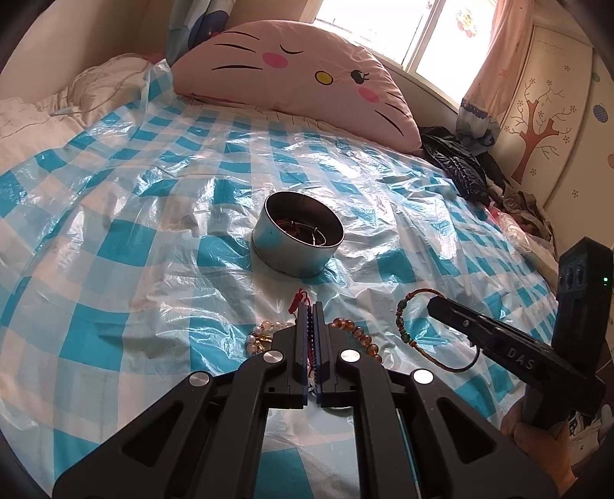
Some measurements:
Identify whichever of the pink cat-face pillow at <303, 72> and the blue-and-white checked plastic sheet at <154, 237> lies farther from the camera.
The pink cat-face pillow.
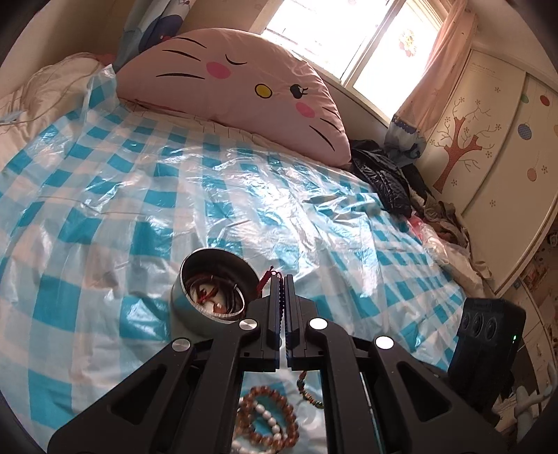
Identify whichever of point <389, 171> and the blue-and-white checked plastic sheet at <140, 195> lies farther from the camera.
Point <389, 171>.
